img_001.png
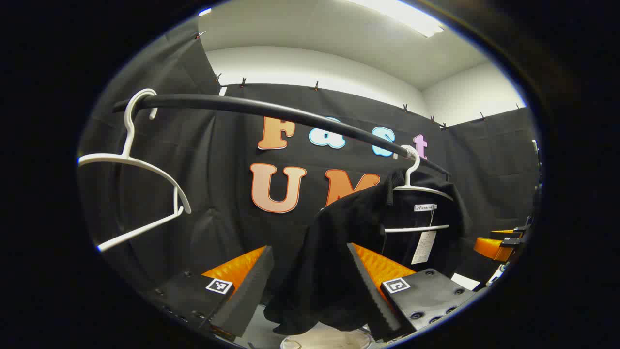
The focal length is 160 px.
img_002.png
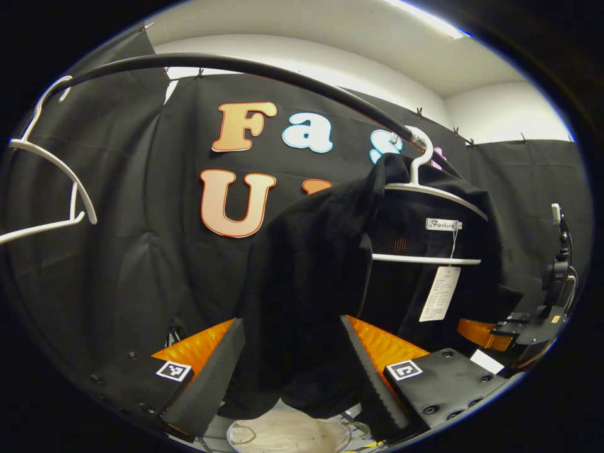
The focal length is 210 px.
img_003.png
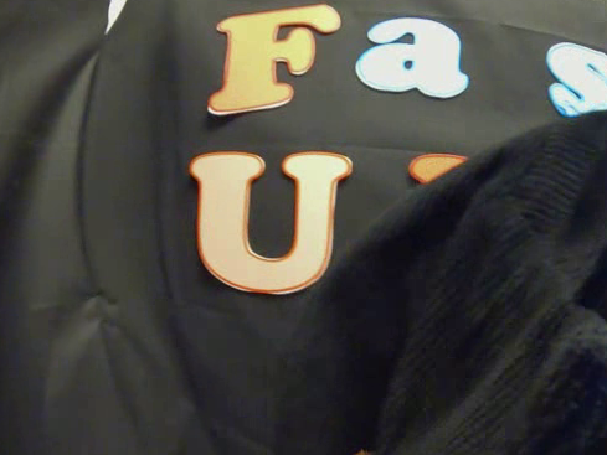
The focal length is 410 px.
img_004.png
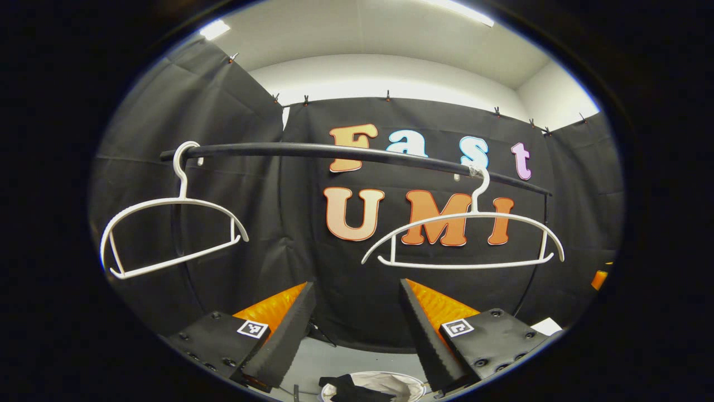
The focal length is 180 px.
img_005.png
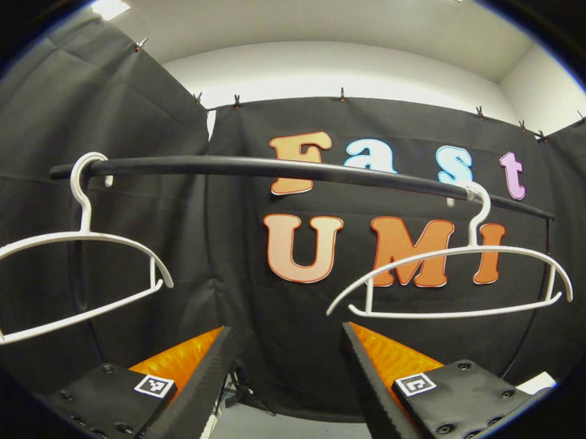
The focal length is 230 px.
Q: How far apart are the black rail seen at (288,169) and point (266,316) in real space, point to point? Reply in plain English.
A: A string stretched from the black rail seen at (288,169) to point (266,316) would measure 89.1 cm.
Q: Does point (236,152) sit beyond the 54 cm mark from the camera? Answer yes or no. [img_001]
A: Yes
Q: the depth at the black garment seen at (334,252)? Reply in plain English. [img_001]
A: The black garment seen at (334,252) lies at roughly 26.4 cm from the camera.
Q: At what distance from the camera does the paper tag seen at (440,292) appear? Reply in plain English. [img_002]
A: The picture puts the paper tag seen at (440,292) at a depth of 20.6 cm.
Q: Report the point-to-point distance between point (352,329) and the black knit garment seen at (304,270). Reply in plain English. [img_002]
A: The vector from point (352,329) to the black knit garment seen at (304,270) has a length of 11.3 cm.
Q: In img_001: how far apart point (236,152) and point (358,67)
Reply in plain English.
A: The distance of point (236,152) from point (358,67) is about 152.9 cm.
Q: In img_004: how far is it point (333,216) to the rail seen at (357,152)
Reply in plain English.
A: Measured in 3D, the distance from point (333,216) to the rail seen at (357,152) is 72.5 cm.
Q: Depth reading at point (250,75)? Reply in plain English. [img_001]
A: Seen from the camera, point (250,75) lies at a depth of 102.5 cm.
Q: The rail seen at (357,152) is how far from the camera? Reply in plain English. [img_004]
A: The camera is separated from the rail seen at (357,152) by 21.1 cm.
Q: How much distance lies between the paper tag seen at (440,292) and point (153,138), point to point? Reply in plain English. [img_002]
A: A string stretched from the paper tag seen at (440,292) to point (153,138) would measure 111.2 cm.
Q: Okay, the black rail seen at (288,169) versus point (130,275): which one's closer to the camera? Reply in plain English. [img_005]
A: Of the black rail seen at (288,169) and point (130,275), nearest the camera position is the black rail seen at (288,169).
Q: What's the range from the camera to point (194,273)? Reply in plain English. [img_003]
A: In camera coordinates, point (194,273) has a depth of 76.8 cm.
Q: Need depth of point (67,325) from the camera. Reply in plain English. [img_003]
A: Measured from the camera, point (67,325) is 65.2 cm away.
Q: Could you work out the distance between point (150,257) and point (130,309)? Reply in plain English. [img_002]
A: A straight line from point (150,257) to point (130,309) would be 27.9 cm long.
